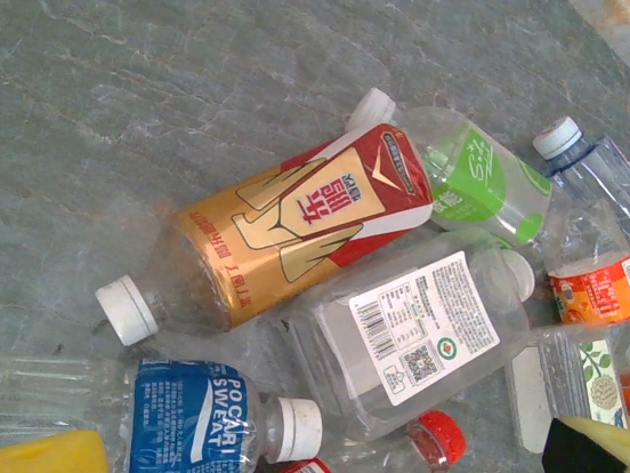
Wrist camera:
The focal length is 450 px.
A person faces the camera. To push the blue Pocari bottle at pixel <175, 434> toward the red-and-gold bottle at pixel <289, 223>, which way should they slide it, their right or left?
Answer: Left
If the robot clears objects from right to left in the image, which does it pick first, the red-and-gold bottle at pixel <289, 223> or the blue Pocari bottle at pixel <175, 434>?
Answer: The red-and-gold bottle
In a coordinate system for this image where y increases upward, would the red-and-gold bottle at pixel <289, 223> get a higher y value than the blue Pocari bottle at pixel <175, 434>?
Answer: Yes
Viewed upside down, would the blue Pocari bottle at pixel <175, 434> look lower in the photo than the red-and-gold bottle at pixel <289, 223>?
Answer: No
